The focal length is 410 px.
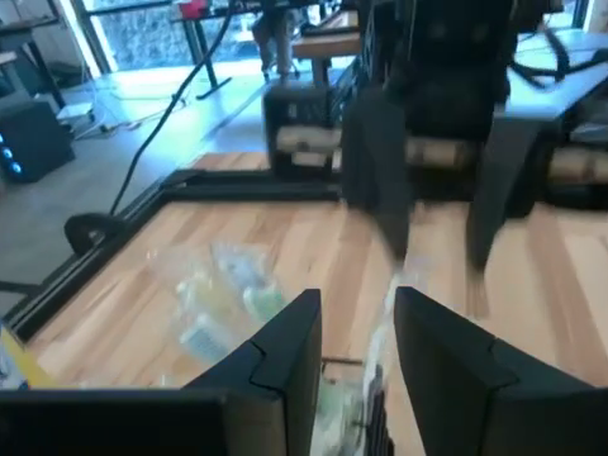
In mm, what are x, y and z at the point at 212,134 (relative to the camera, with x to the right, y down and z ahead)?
(-734, -749, 3351)

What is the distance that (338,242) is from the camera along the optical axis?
0.52 m

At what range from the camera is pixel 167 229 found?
0.62m

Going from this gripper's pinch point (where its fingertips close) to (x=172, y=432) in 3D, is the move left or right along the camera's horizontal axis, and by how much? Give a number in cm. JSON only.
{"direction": "left", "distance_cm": 2.7}

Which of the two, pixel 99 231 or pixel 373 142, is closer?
pixel 373 142

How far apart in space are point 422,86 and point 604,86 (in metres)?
0.37

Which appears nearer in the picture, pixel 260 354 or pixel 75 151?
pixel 260 354

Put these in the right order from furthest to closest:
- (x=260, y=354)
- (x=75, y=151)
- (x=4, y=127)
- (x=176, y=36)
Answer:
(x=176, y=36), (x=75, y=151), (x=4, y=127), (x=260, y=354)

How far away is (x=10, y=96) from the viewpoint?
11.340ft

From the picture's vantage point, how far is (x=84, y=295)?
52.0cm

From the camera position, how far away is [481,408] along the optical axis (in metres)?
0.06

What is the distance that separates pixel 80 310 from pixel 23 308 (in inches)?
2.65

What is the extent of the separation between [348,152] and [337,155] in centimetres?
1.6

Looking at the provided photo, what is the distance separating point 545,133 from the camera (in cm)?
17.2

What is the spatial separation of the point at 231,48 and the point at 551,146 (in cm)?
479.8

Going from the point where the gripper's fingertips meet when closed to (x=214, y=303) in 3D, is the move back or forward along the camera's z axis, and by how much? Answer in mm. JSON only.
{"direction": "forward", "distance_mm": 72}

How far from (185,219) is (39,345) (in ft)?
0.83

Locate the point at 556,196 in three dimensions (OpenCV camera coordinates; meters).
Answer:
(0.131, -0.016, 0.205)

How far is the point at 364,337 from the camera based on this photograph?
0.39 metres

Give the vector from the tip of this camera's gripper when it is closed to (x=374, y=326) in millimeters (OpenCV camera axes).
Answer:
(54, 76, 290)

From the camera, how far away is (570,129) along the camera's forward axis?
0.19 meters

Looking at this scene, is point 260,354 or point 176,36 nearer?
point 260,354

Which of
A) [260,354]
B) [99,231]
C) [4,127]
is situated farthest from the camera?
[4,127]

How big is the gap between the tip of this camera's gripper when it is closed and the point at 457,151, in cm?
12.3

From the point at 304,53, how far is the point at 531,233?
4.878 feet

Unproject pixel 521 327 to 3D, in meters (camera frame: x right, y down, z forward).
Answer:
(0.199, 0.091, 0.364)

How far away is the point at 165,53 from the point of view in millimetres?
4692
